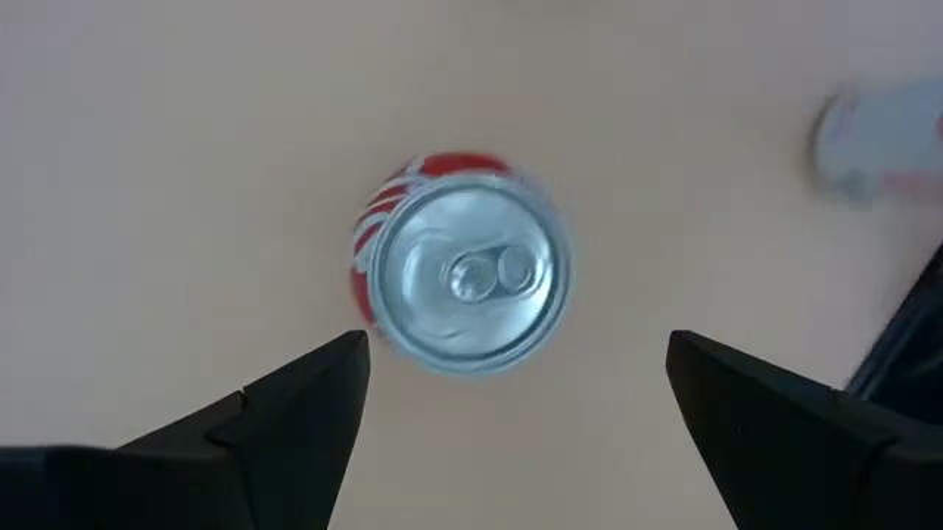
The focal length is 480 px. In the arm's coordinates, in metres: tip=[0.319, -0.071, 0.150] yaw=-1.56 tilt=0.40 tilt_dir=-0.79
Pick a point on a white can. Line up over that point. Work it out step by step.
White can: at (878, 134)
Spot straight below the gripper: (417, 289)
Offset right in the picture ≈ 0.215 m
Offset up in the picture ≈ 0.076 m
Picture right, in the arm's axes = (cos(yaw), sin(yaw)) = (cos(-1.56), sin(-1.56)) = (0.011, -1.000)
Picture up, in the arm's axes = (-sin(yaw), cos(yaw)) = (1.000, 0.011)
Move = offset right × picture right + offset up × picture up = 0.215 × (0.011, -1.000) + 0.076 × (1.000, 0.011) = (0.078, -0.214) m
Target = tip + move = (0.319, -0.071) + (0.078, -0.214) = (0.397, -0.285) m
Length of the move = √(0.078² + (-0.214)²) = 0.228 m
Already lined up (within 0.02 m)? 0.228 ≥ 0.02, so no
